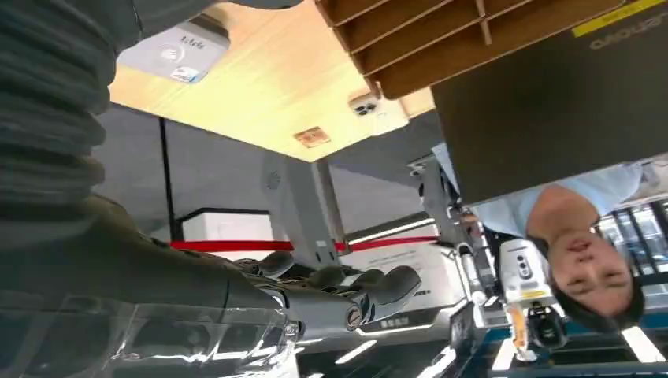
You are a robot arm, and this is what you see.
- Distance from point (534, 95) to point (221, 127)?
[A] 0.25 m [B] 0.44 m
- [B] 0.44 m
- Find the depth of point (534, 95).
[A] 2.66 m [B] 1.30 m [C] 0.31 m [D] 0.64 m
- [C] 0.31 m
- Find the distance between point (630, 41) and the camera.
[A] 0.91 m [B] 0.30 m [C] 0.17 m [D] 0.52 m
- [B] 0.30 m
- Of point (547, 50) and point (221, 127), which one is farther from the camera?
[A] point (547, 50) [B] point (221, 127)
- [B] point (221, 127)
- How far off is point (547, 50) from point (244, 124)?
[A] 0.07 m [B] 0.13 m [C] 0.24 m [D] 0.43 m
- [D] 0.43 m
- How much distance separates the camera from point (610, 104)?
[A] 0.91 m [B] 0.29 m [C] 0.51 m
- [B] 0.29 m
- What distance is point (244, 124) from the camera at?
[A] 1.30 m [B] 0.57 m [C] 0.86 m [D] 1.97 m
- [B] 0.57 m
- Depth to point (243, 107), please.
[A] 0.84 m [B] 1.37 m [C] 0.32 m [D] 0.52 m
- [D] 0.52 m
